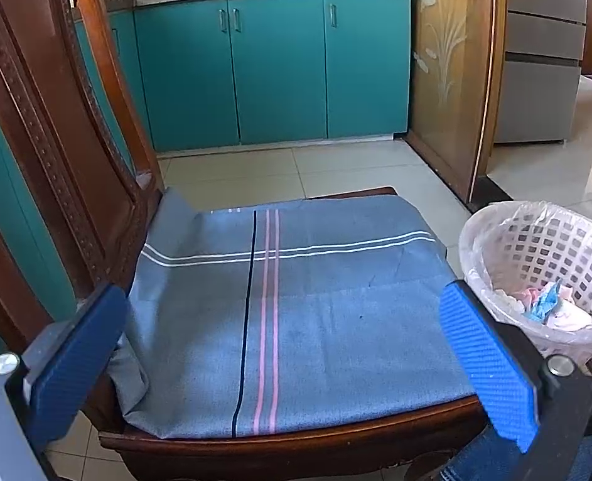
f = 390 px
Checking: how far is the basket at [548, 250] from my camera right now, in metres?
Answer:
0.531m
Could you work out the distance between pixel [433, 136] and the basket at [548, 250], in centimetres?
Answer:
122.8cm
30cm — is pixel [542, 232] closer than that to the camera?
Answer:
No
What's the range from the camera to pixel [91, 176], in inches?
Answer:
14.8in
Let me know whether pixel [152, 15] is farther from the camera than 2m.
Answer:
No
